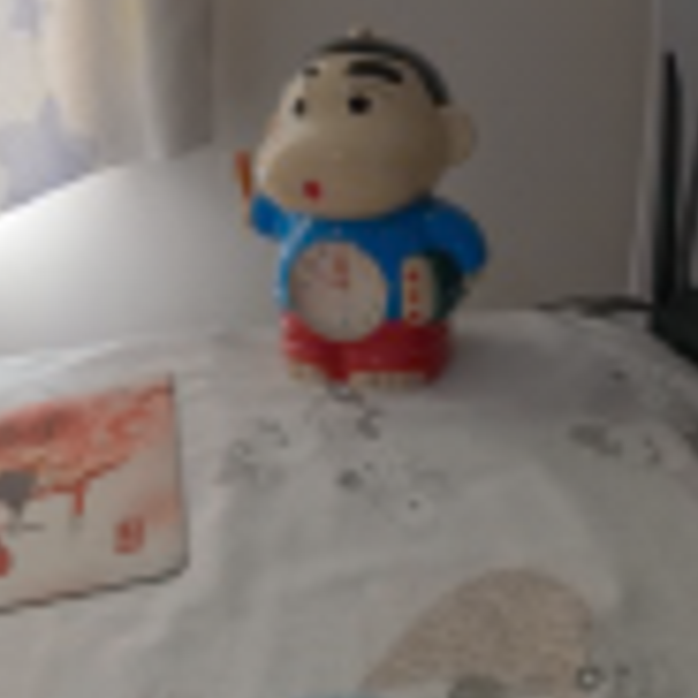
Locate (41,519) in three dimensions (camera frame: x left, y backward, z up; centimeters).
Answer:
(16.2, -31.2, -7.9)

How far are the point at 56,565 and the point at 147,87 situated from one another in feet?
1.54

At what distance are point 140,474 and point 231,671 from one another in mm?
150

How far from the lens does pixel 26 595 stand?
261mm

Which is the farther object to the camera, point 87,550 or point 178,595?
point 87,550

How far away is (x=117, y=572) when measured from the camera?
273mm

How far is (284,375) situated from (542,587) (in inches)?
9.28

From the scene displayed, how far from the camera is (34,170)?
0.60 m

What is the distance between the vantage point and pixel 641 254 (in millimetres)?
697

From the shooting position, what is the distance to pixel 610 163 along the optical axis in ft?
2.23

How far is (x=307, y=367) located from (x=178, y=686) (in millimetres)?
245

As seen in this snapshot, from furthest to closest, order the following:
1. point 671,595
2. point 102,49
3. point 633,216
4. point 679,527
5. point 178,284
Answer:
point 178,284
point 633,216
point 102,49
point 679,527
point 671,595

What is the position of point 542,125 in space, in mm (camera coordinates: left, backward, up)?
(-199, -674, 253)

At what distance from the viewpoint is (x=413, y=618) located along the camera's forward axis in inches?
9.49

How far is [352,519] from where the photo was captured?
0.981 ft

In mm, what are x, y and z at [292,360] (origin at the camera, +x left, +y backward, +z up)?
(38, -442, -6)

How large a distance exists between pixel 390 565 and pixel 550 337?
269 mm

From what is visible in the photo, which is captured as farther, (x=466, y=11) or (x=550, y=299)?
(x=550, y=299)

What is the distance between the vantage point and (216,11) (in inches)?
25.23

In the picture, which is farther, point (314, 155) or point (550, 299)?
point (550, 299)

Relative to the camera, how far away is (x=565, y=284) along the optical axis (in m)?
0.74

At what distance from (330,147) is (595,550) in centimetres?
24.2

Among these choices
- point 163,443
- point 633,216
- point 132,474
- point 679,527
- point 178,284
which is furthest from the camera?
point 178,284
